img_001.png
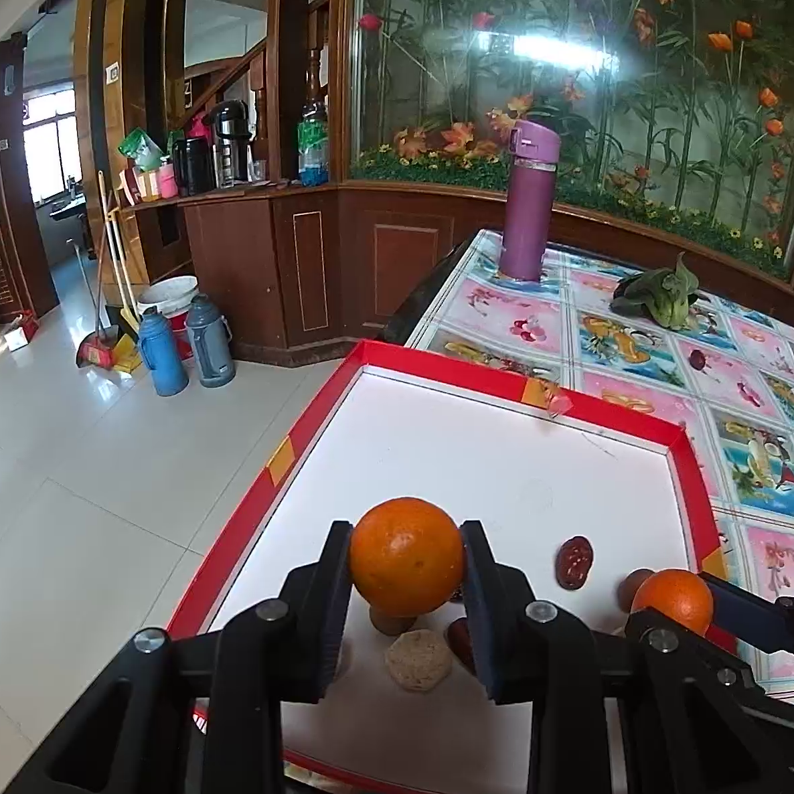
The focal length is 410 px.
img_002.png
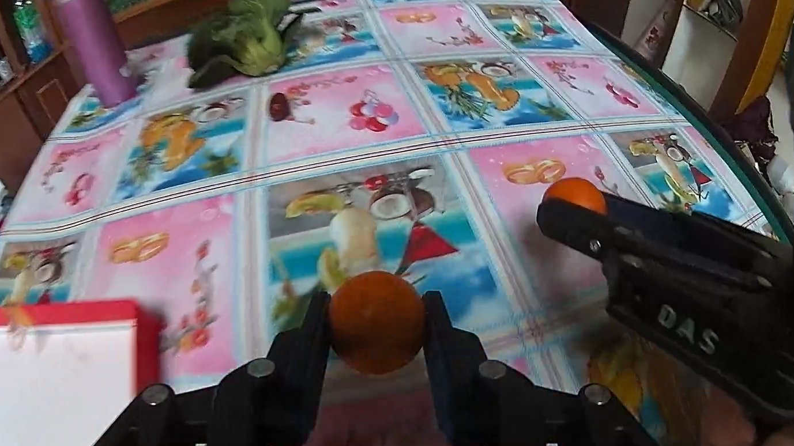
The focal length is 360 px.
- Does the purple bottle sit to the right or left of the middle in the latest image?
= left
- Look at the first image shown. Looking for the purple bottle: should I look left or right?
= right
